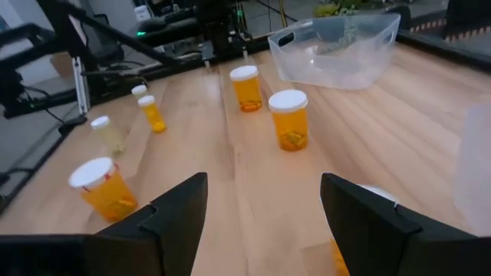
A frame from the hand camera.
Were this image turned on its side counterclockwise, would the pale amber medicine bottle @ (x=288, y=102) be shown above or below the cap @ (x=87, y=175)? above
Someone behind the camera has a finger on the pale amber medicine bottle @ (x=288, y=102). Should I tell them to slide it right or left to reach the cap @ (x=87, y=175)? left
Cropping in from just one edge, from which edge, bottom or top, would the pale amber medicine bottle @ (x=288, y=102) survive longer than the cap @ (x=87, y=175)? bottom
